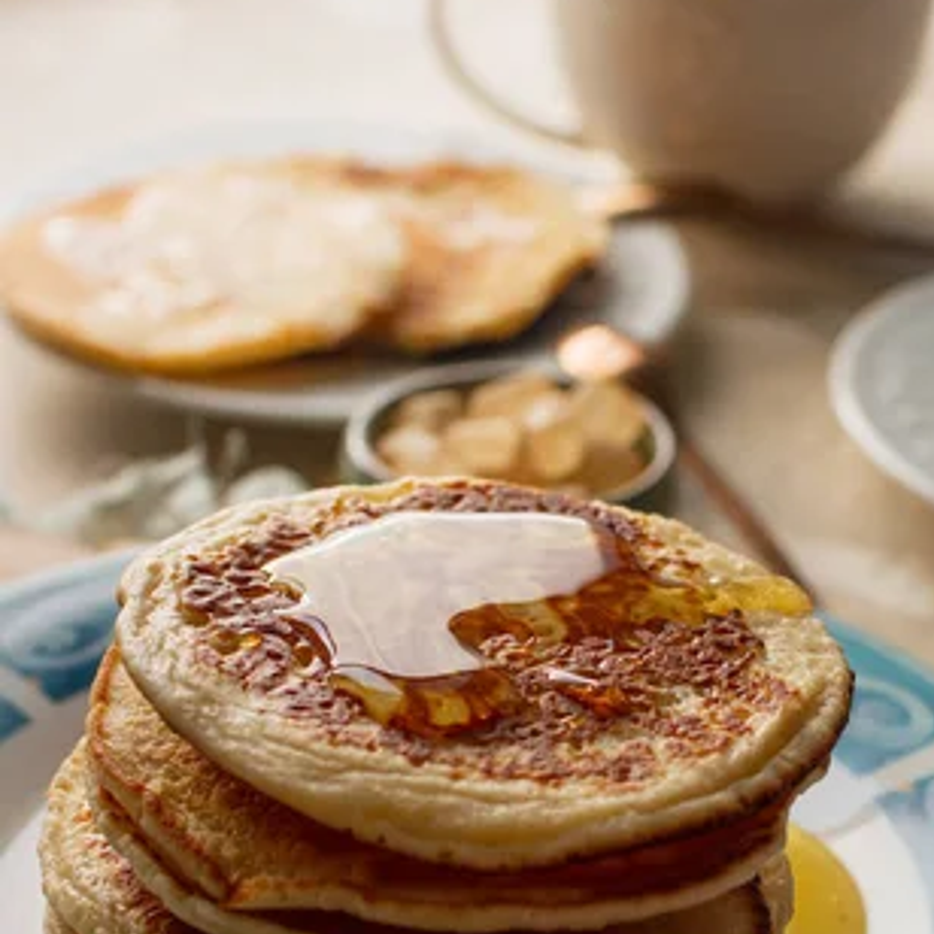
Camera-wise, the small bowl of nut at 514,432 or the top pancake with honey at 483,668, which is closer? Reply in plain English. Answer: Should be the top pancake with honey.
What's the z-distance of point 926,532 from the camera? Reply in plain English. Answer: Estimated at 738 millimeters.
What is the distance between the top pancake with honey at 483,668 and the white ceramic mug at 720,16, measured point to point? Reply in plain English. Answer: Roughly 390 millimeters.
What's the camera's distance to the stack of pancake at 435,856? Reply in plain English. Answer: Maybe 459 millimeters.
